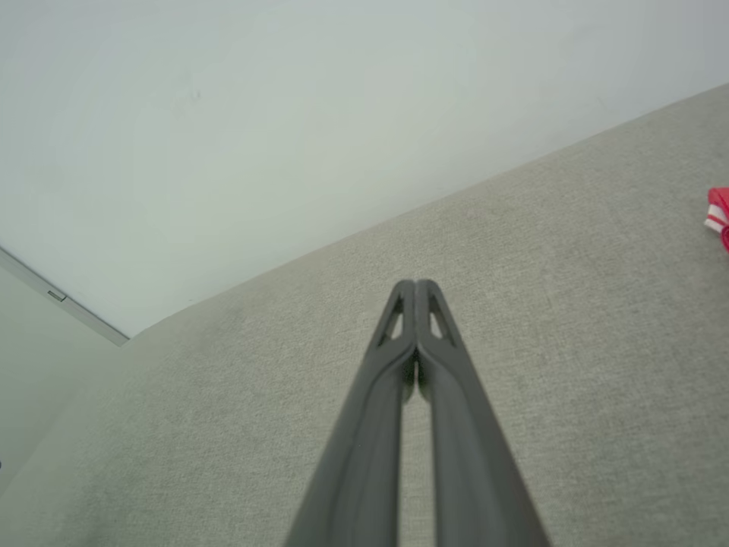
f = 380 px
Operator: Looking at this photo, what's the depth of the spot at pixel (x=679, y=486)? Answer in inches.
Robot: 5.6
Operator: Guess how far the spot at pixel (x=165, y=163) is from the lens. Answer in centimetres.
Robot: 70.9
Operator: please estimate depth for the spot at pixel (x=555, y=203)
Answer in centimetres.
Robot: 31.5
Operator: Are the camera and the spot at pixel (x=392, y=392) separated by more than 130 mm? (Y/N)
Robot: N
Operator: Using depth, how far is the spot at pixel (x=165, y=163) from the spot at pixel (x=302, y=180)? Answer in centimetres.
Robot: 25.2
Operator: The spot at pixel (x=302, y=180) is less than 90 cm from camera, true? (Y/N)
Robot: Y
